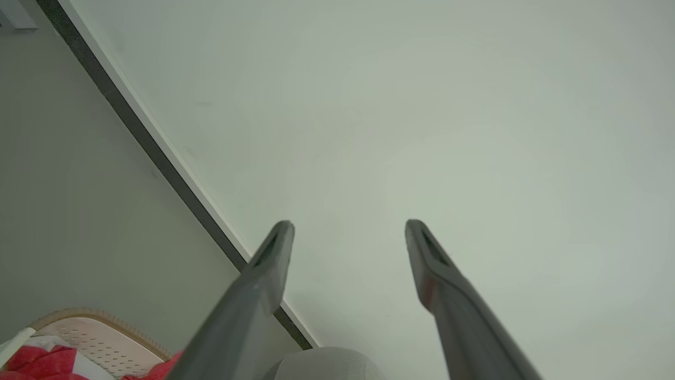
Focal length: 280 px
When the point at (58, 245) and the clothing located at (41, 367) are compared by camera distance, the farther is the point at (58, 245).
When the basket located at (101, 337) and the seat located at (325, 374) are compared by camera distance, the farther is the seat.
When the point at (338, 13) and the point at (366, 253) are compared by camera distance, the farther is the point at (366, 253).
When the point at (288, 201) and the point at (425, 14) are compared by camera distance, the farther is the point at (288, 201).
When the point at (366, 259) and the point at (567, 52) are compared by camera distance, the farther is the point at (366, 259).
